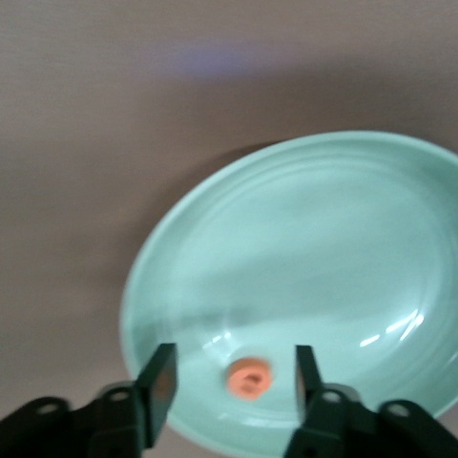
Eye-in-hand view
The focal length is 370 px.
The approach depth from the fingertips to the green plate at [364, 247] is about 2.9 cm.
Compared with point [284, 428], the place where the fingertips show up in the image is higher.
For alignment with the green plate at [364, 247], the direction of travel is right.
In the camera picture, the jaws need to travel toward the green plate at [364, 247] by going up.
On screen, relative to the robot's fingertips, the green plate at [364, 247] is higher.
